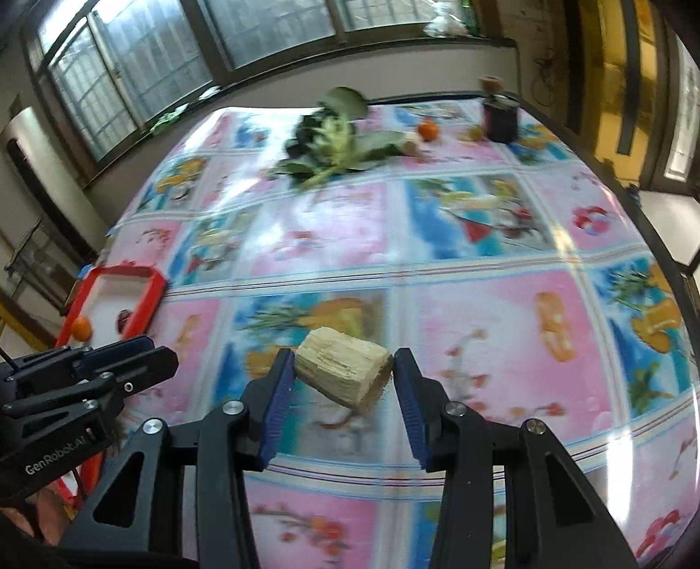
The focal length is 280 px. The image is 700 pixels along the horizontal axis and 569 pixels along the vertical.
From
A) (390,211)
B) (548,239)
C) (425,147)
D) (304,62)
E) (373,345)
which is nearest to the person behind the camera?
(373,345)

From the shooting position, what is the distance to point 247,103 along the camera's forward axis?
1.040 metres

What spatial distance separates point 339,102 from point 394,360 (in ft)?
1.386

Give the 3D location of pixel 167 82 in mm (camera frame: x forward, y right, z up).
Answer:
(1037, -1053, 1187)

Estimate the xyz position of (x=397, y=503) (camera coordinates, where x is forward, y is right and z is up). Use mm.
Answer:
(115, 27, -119)

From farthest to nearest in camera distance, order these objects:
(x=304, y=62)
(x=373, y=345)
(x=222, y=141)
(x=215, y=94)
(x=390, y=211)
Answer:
(x=215, y=94), (x=304, y=62), (x=222, y=141), (x=390, y=211), (x=373, y=345)

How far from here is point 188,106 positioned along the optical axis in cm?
105.2

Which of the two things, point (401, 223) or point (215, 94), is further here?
point (215, 94)

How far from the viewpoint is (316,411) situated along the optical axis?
16.2 cm

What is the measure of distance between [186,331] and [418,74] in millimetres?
1258

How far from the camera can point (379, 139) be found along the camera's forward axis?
36.4cm

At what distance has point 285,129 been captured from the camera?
1.493 feet

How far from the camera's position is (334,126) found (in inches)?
13.80

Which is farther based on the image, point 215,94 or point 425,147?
point 215,94

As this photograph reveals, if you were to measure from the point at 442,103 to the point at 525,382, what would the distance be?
509 millimetres

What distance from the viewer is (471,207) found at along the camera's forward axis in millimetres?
240

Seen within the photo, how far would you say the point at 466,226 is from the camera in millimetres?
226

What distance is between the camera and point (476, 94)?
1.450 ft

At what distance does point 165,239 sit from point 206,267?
0.456 ft

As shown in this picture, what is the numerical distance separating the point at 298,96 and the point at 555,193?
1.180 meters

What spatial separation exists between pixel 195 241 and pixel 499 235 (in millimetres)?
349

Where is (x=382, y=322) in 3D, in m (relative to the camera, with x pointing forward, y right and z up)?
(0.190, 0.022, -0.026)

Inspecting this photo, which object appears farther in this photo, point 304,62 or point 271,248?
point 304,62
